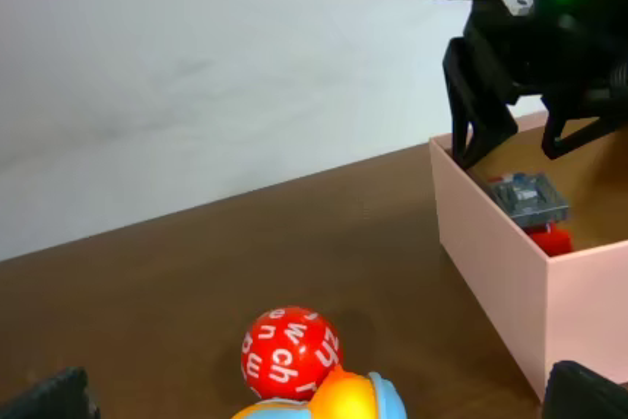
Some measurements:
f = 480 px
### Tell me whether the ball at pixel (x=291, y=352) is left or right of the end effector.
Left

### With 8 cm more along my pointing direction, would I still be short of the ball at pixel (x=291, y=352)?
Yes

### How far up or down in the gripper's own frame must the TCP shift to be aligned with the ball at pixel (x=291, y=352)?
Down 12.6 cm

